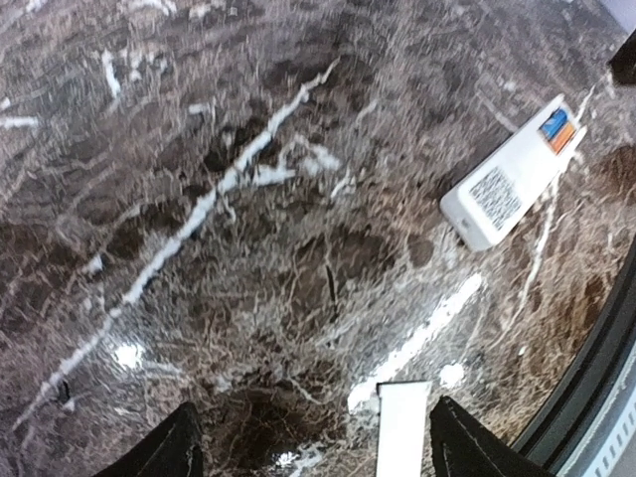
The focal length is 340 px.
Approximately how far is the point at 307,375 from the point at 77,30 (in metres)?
0.26

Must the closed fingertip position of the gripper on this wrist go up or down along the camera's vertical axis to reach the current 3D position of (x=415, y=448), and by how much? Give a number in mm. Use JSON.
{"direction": "down", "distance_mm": 50}

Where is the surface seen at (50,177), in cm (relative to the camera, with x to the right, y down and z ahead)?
(-14.0, -3.4, 14.5)

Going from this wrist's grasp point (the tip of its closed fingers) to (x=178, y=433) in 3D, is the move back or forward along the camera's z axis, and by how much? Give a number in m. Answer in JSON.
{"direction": "back", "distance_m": 0.021}

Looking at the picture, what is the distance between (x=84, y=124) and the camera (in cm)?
15.4

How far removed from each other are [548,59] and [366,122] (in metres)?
0.22

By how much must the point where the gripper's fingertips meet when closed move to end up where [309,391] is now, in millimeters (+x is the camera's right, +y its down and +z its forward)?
(-3, 14, 51)

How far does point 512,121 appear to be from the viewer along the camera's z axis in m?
0.20

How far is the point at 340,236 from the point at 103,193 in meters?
0.12

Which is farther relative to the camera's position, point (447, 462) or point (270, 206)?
point (270, 206)

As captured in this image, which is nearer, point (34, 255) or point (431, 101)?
point (34, 255)

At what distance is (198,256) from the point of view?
14.9cm

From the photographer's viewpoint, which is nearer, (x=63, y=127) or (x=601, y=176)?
(x=63, y=127)

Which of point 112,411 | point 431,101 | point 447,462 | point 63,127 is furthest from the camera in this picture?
point 431,101

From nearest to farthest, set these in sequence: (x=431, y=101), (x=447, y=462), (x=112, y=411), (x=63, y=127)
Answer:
(x=447, y=462) < (x=112, y=411) < (x=63, y=127) < (x=431, y=101)

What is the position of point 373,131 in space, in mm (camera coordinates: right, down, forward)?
(34, -59, 177)

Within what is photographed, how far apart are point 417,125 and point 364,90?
0.04 m

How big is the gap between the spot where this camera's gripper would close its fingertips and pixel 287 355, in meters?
0.06

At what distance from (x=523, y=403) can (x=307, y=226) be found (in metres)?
0.16

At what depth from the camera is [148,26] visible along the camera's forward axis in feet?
0.57

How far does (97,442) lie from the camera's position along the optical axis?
0.12 metres

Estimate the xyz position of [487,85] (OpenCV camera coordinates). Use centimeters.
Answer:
(12.5, -10.8, 20.1)

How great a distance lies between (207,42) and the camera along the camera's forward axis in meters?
0.18

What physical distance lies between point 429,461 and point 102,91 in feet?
0.89

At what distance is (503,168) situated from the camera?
0.16 meters

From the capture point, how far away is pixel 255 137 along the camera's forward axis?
0.17 meters

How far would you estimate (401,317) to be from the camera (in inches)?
6.18
